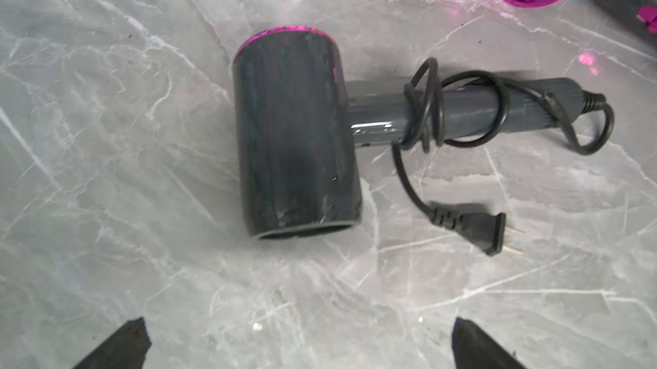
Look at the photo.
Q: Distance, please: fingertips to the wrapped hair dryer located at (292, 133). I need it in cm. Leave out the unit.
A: 10.3
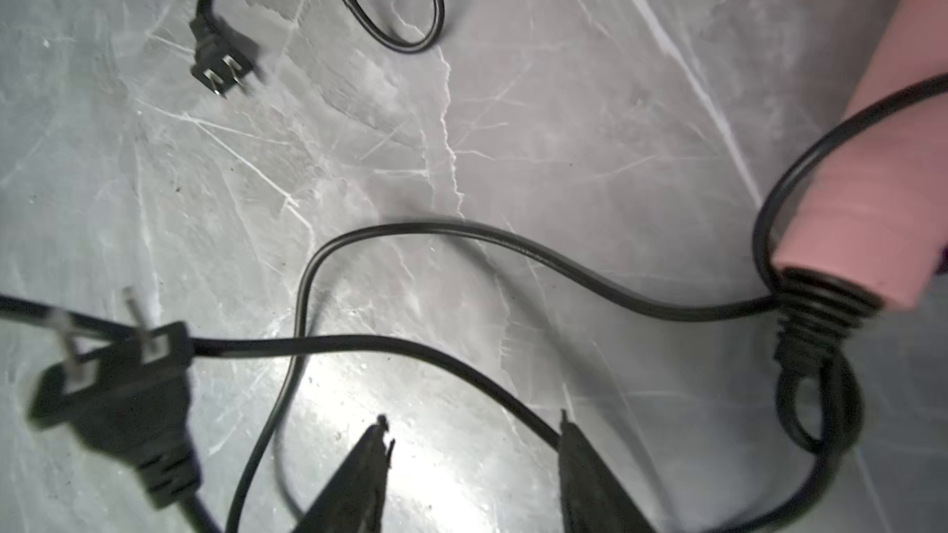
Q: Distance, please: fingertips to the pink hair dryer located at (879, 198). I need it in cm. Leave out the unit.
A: 13.7
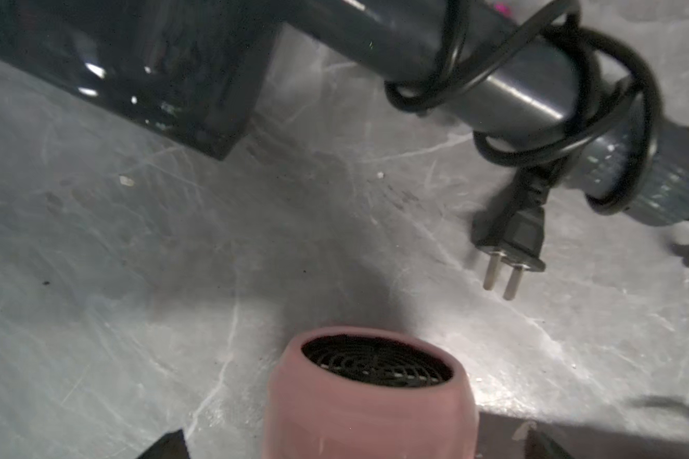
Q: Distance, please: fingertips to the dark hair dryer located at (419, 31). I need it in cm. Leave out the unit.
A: 11.6
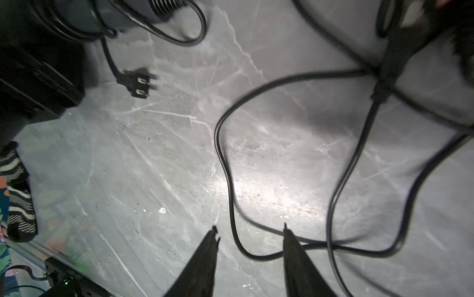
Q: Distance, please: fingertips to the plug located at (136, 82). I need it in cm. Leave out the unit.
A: 20.6
